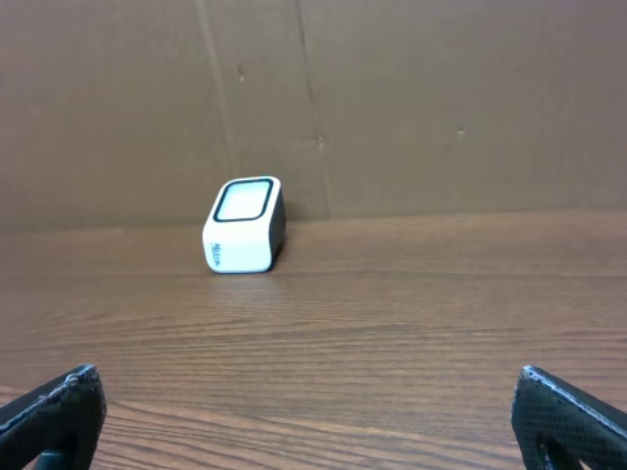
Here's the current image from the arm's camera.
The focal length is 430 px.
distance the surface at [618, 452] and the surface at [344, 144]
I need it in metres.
0.578
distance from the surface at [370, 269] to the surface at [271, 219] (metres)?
0.141
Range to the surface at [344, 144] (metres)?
0.619
